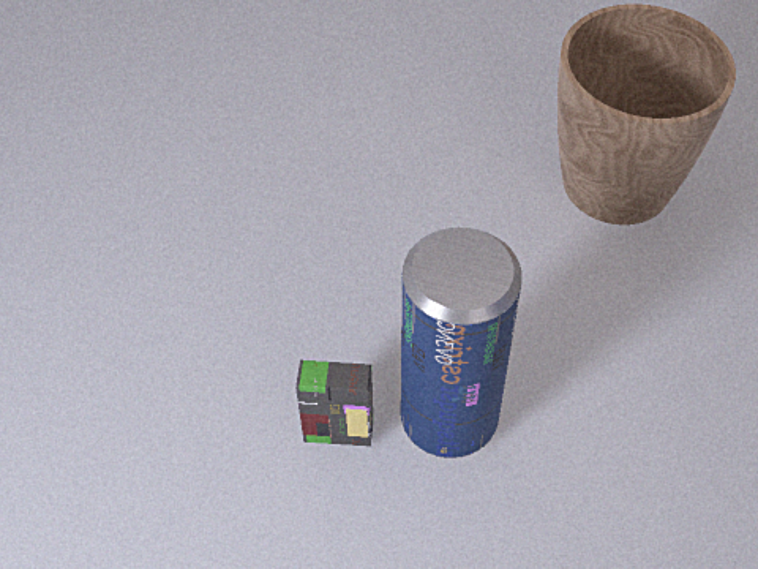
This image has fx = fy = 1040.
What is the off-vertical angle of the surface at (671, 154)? Approximately 6°.
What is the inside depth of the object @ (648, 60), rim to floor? Approximately 98 mm.
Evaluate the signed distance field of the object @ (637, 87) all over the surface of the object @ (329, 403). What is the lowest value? Approximately 184 mm.
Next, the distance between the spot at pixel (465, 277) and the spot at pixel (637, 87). Approximately 263 mm.
